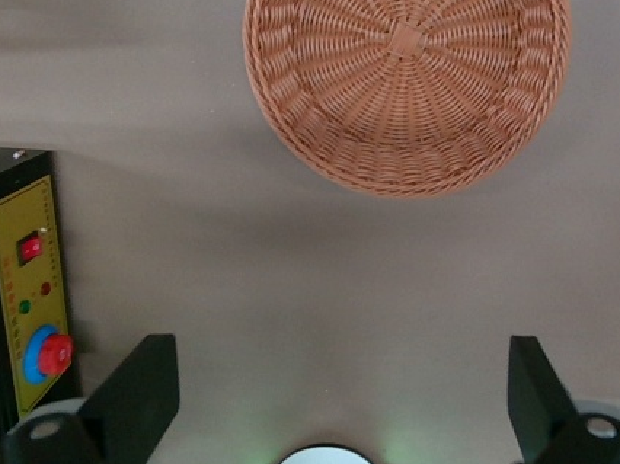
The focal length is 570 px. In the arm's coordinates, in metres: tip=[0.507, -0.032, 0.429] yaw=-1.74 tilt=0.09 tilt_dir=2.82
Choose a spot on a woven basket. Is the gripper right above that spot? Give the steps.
Woven basket: pixel (406, 24)
Going straight down, the gripper lands at: (380, 111)
Gap right in the image ~ 0.027 m
Gap up in the image ~ 0.085 m
Image right, in the arm's axes = (cos(yaw), sin(yaw)) = (cos(-1.74), sin(-1.74)) = (-0.168, -0.986)
Image up, in the arm's axes = (-sin(yaw), cos(yaw)) = (0.986, -0.168)
Move = gap right * image right + gap up * image up = 0.027 * (-0.168, -0.986) + 0.085 * (0.986, -0.168) = (0.079, -0.041) m
Goal = tip + move = (0.507, -0.032) + (0.079, -0.041) = (0.586, -0.073) m
Distance to move = sqrt(0.079**2 + (-0.041)**2) = 0.089 m
Lined up (within 0.02 m)? 0.089 >= 0.02, so no
